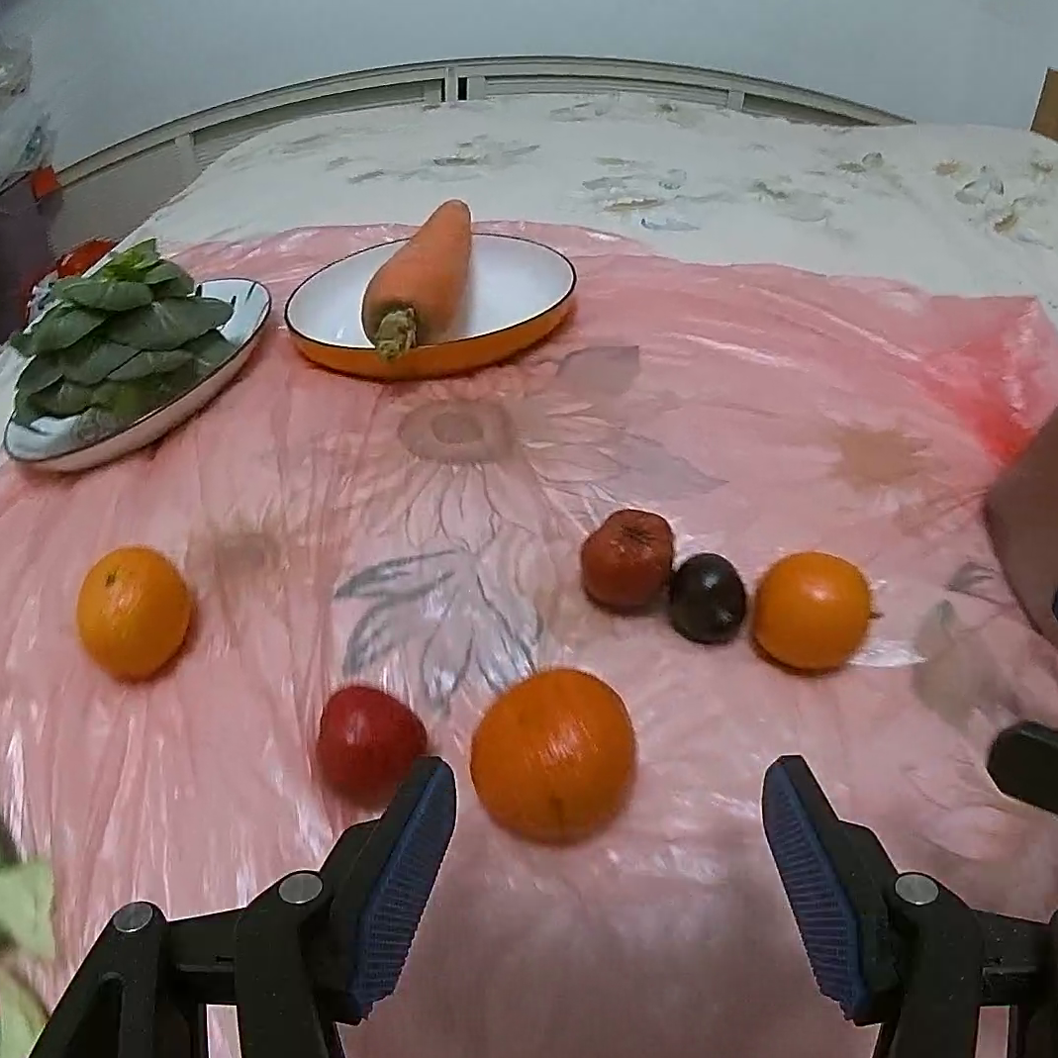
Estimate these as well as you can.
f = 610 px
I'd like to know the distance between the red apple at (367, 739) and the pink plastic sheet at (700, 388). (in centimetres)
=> 22.1
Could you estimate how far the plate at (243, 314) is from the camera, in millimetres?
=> 282
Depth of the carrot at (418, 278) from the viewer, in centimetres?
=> 25.5
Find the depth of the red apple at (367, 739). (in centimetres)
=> 14.7
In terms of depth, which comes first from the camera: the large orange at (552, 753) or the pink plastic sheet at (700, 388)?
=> large orange
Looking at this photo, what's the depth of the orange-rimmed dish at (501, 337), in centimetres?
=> 27.3
